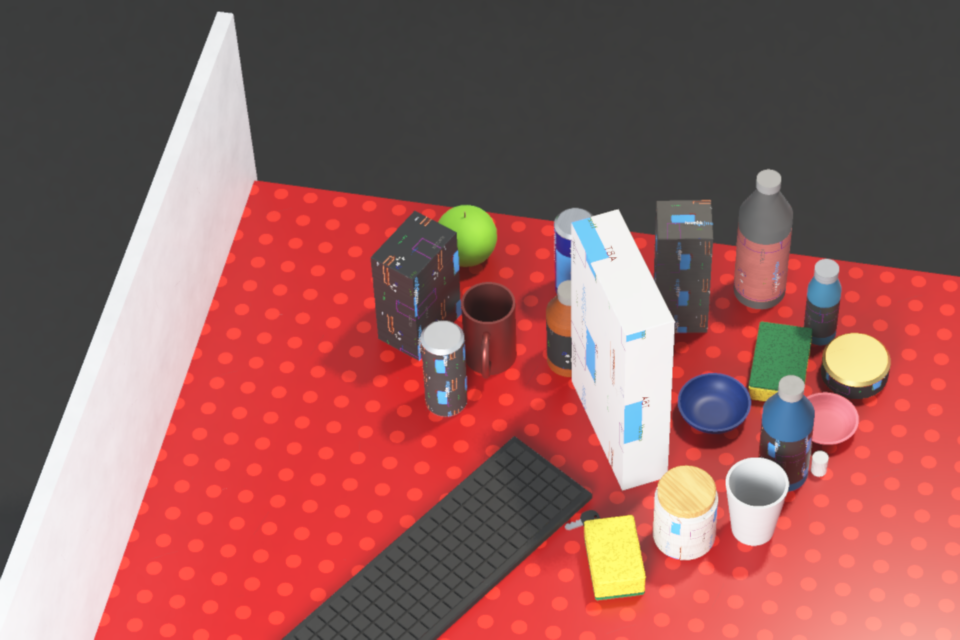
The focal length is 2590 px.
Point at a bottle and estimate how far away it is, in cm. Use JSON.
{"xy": [788, 430], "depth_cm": 305.8}
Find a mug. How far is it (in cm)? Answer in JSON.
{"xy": [489, 328], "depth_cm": 320.6}
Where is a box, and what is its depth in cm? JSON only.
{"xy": [621, 348], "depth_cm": 296.2}
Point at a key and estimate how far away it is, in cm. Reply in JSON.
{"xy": [583, 518], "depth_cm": 313.4}
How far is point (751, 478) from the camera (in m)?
3.093
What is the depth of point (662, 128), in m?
4.461
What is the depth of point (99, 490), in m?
2.989
